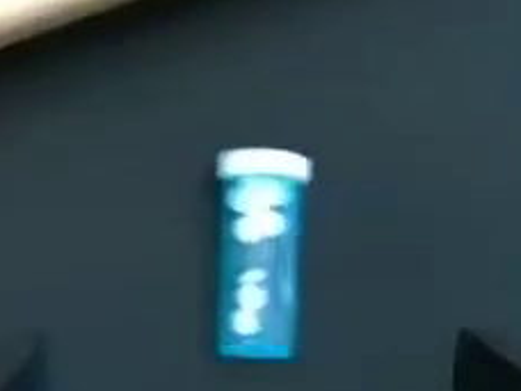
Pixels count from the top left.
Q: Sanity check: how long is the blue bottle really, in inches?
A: 2.7
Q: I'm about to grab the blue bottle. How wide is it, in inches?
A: 1.0
